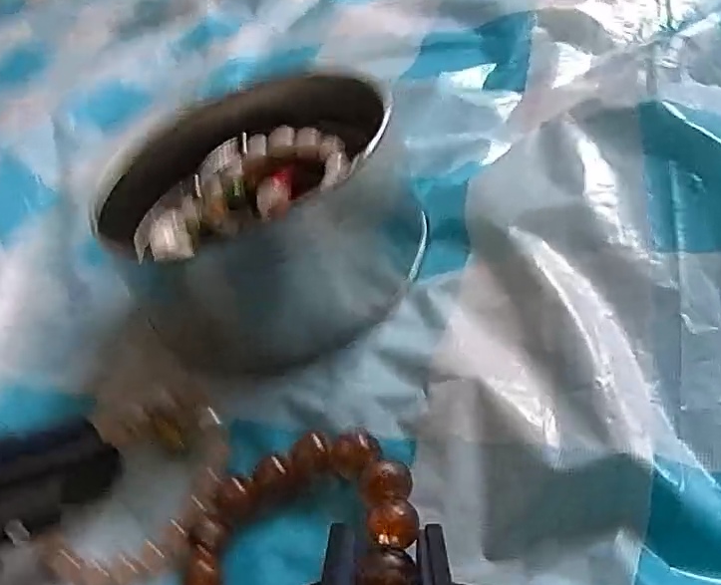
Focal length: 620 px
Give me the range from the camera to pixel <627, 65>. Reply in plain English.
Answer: Maybe 19.8 centimetres.
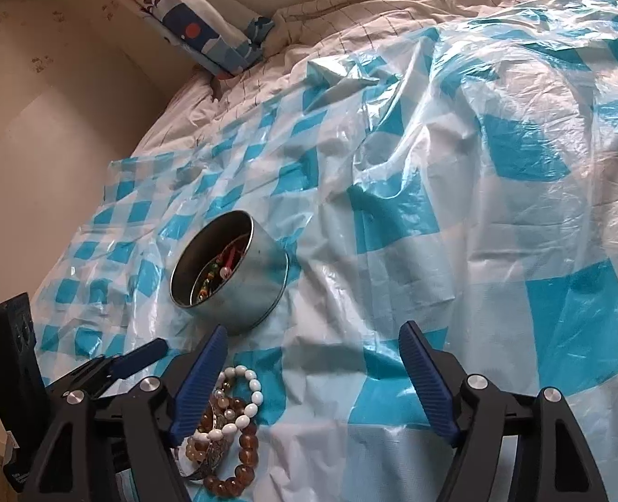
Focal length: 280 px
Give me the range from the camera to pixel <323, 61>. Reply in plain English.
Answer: Maybe 41.0 centimetres.
